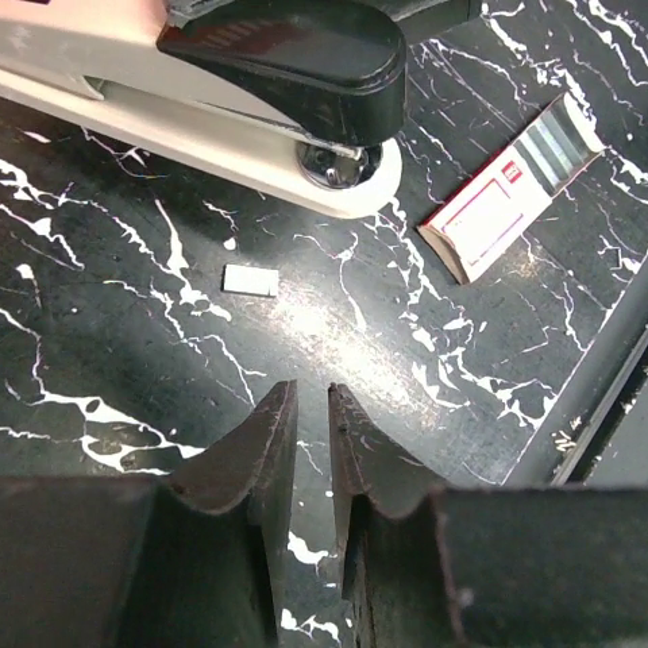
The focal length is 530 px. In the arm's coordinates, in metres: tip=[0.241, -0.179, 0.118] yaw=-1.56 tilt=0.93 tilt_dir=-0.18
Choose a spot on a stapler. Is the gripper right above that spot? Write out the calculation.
Stapler: at (272, 95)
Spot straight below the gripper: (255, 377)
Error right in the picture ≈ -0.014 m, ignoring height (the point only appears right of the landing spot because of the viewpoint)
Error up in the picture ≈ 0.080 m
Picture right, in the arm's axes = (cos(yaw), sin(yaw)) = (cos(-1.56), sin(-1.56)) = (0.011, -1.000)
Picture up, in the arm's axes = (-sin(yaw), cos(yaw)) = (1.000, 0.011)
Move = error right × picture right + error up × picture up = -0.014 × (0.011, -1.000) + 0.080 × (1.000, 0.011) = (0.080, 0.015) m
New position = tip + move = (0.241, -0.179) + (0.080, 0.015) = (0.321, -0.164) m
Distance to move = √(0.080² + 0.015²) = 0.081 m
Lined up (within 0.02 m)? 0.081 ≥ 0.02, so no
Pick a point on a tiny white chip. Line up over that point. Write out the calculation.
Tiny white chip: at (242, 280)
Spot straight below the gripper: (255, 377)
Error right in the picture ≈ -0.009 m
Error up in the picture ≈ 0.046 m
Picture right, in the arm's axes = (cos(yaw), sin(yaw)) = (cos(-1.56), sin(-1.56)) = (0.011, -1.000)
Picture up, in the arm's axes = (-sin(yaw), cos(yaw)) = (1.000, 0.011)
Move = error right × picture right + error up × picture up = -0.009 × (0.011, -1.000) + 0.046 × (1.000, 0.011) = (0.046, 0.010) m
New position = tip + move = (0.241, -0.179) + (0.046, 0.010) = (0.287, -0.169) m
Distance to move = √(0.046² + 0.010²) = 0.047 m
Lined up before moving (within 0.02 m)? 0.047 ≥ 0.02, so no
